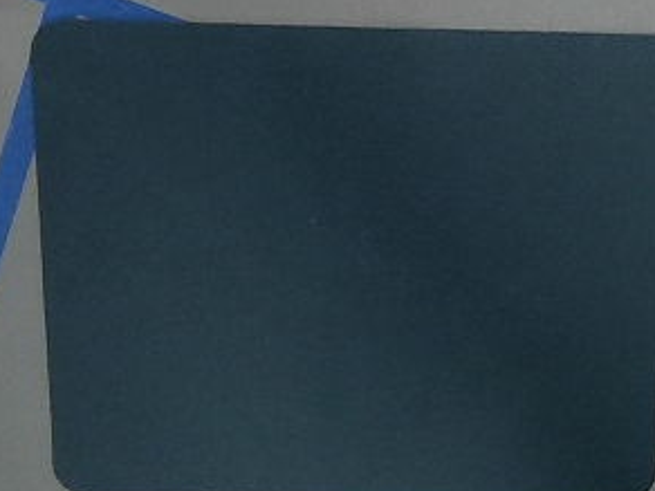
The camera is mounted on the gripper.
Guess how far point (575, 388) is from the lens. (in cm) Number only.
35.7
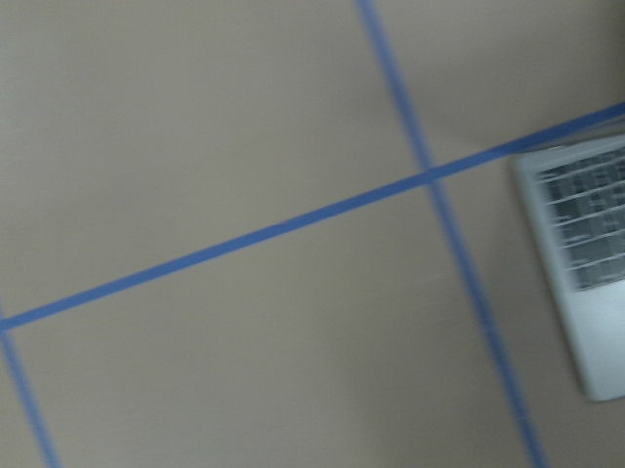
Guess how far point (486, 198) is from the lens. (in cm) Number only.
38.1
